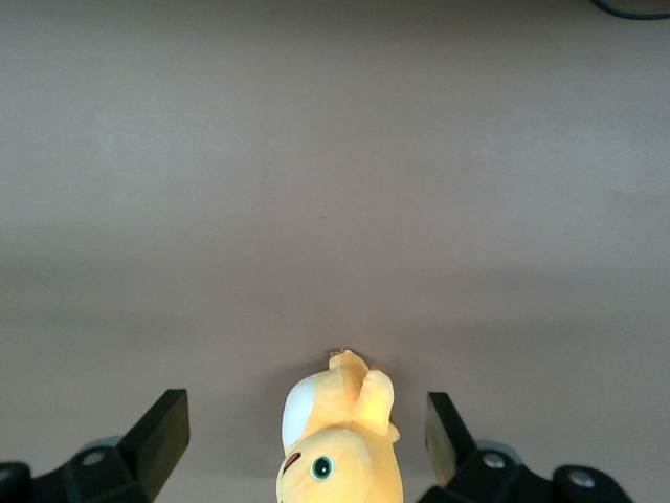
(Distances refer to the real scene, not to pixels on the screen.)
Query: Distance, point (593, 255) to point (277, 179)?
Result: ~40.8 centimetres
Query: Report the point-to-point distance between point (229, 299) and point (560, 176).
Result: They're about 44.3 centimetres apart.
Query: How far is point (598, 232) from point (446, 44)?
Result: Just about 29.9 centimetres.
